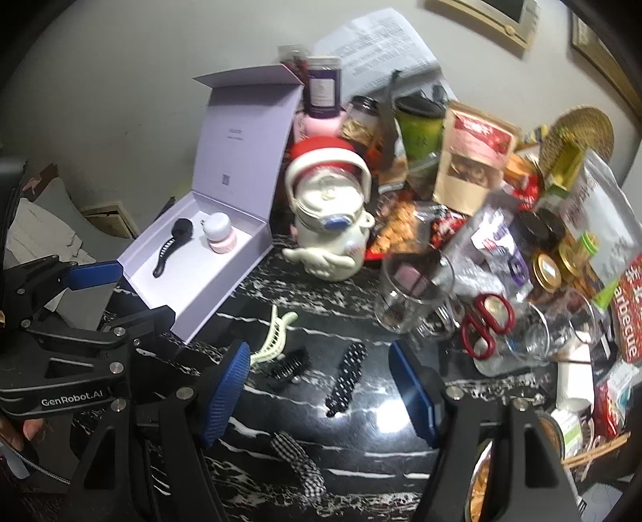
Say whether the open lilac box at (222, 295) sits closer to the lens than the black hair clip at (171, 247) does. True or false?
true

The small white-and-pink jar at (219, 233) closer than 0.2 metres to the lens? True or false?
false

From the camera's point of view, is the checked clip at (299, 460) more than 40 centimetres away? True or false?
false

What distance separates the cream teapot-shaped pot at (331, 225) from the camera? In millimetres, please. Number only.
265

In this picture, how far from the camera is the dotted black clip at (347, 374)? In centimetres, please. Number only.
28.5

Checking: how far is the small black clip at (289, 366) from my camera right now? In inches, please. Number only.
11.6

